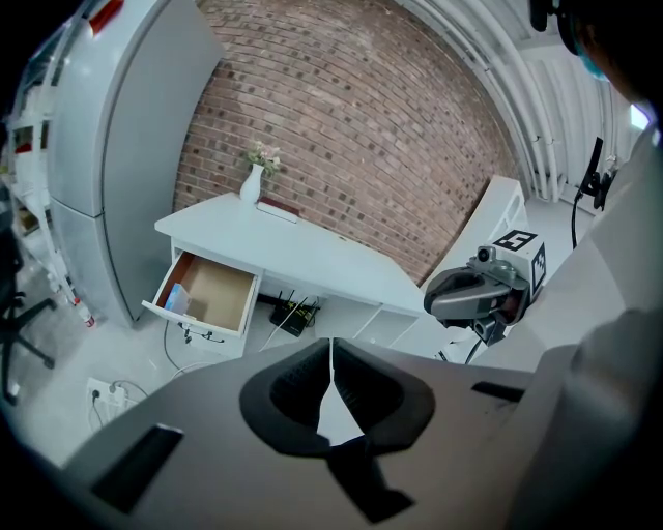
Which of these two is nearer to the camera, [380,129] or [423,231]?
[380,129]

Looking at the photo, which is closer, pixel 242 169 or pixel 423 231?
pixel 242 169

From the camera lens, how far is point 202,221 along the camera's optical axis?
1.467 feet

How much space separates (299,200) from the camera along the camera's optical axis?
950mm

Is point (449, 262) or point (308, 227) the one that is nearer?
point (308, 227)

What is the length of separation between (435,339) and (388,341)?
643 millimetres

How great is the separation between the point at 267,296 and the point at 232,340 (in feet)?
1.881

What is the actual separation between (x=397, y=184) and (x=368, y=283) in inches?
30.93

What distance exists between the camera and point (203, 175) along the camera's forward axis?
2.395 feet

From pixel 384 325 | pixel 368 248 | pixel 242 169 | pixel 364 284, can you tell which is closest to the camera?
pixel 364 284

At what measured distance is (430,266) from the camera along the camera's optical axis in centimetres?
151.3

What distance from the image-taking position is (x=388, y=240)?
1239 mm

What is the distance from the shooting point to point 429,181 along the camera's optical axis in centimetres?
100.8

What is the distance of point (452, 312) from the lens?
0.494ft

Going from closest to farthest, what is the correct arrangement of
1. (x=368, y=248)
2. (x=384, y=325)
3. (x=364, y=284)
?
(x=364, y=284), (x=384, y=325), (x=368, y=248)

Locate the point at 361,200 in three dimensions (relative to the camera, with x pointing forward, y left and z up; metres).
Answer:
(1.020, -0.203, 0.450)

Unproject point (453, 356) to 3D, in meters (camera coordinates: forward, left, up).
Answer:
(1.117, -1.126, -0.842)

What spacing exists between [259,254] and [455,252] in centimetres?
165.0

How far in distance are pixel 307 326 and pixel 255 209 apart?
100.5cm

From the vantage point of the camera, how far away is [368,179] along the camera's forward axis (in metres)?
0.948

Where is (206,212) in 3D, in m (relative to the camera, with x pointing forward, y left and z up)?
(0.502, 0.486, 0.208)

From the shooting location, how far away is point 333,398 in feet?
2.874

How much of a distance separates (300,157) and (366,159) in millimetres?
406
